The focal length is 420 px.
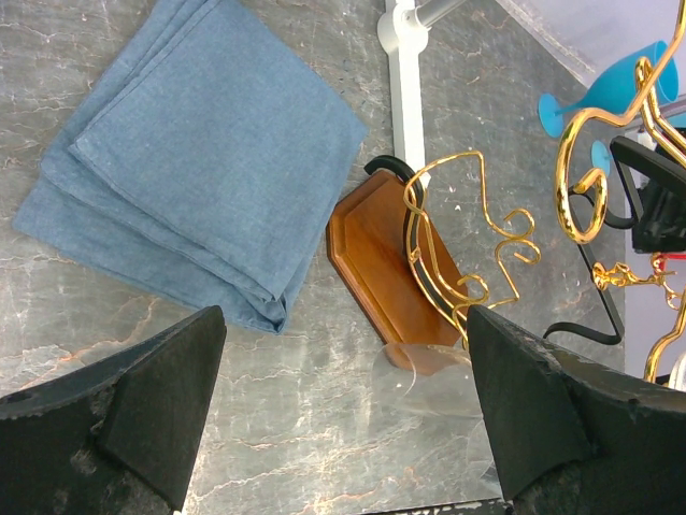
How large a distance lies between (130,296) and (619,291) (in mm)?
829

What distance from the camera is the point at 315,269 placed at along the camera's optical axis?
400 mm

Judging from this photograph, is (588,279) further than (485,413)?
Yes

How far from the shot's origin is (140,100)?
0.305m

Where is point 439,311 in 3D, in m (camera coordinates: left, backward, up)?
(-0.104, -0.452, -0.058)

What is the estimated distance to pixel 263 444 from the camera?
355 millimetres

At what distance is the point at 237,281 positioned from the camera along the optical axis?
328 millimetres

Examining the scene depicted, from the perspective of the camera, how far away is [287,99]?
1.247 ft

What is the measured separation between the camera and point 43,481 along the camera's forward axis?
0.063 metres

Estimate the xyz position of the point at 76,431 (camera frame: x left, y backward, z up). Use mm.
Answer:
(44, -69, -29)

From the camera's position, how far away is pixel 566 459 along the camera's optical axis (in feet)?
0.263

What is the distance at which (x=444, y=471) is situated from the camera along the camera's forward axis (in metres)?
0.473

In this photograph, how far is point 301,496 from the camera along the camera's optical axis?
1.214ft

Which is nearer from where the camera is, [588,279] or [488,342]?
[488,342]

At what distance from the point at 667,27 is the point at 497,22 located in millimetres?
286

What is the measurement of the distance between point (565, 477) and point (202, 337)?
3.91 inches

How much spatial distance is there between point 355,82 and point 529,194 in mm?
335

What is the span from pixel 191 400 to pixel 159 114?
0.860 ft

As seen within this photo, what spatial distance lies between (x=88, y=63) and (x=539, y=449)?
0.364 m

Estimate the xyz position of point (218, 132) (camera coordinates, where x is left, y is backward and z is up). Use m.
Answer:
(0.101, -0.341, 0.101)

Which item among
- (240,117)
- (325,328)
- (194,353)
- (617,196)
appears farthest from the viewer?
(617,196)

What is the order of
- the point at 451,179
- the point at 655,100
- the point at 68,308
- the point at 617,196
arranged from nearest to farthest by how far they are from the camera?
1. the point at 655,100
2. the point at 68,308
3. the point at 451,179
4. the point at 617,196

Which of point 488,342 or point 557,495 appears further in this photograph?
point 488,342
